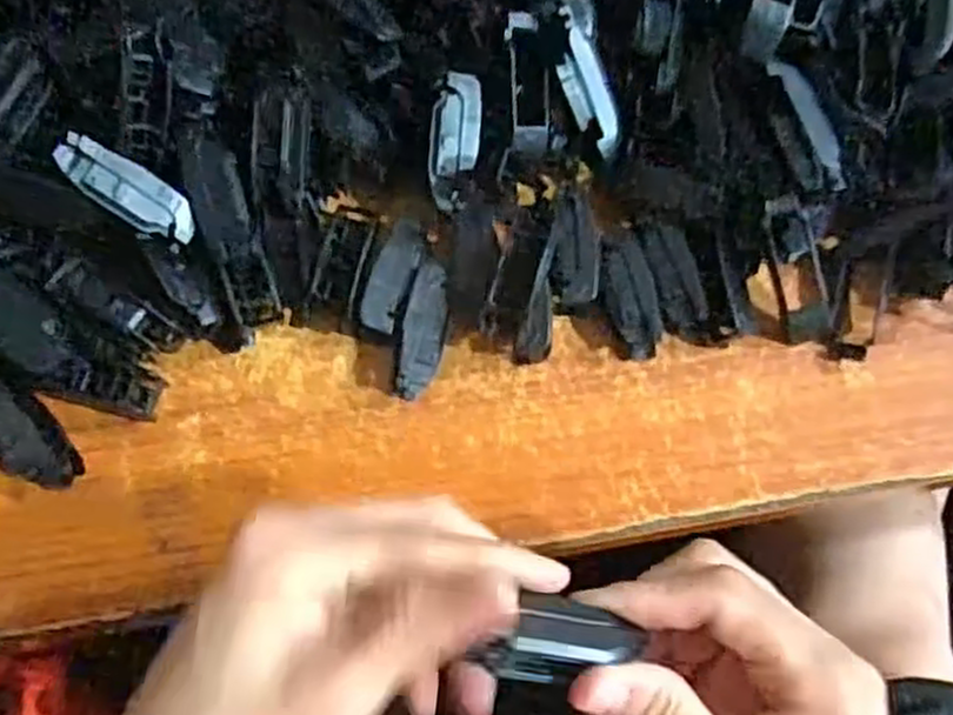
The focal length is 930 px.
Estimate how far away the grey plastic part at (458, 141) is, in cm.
33.6
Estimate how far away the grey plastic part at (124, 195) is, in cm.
30.9
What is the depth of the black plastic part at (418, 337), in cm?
33.9
